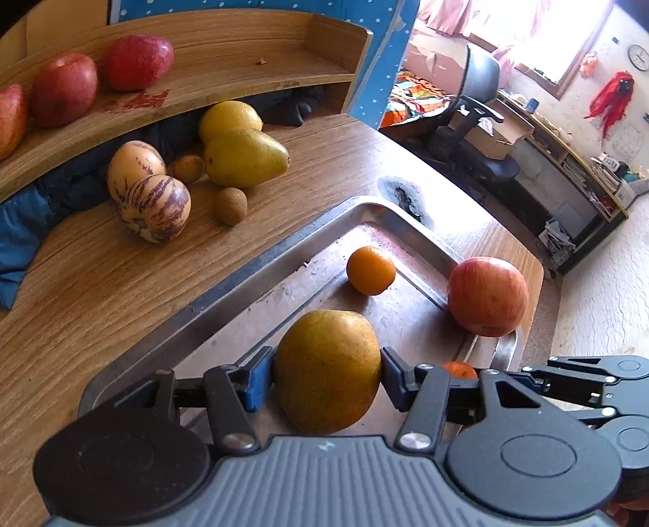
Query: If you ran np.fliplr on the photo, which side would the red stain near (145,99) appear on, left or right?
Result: right
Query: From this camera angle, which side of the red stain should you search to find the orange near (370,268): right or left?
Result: right
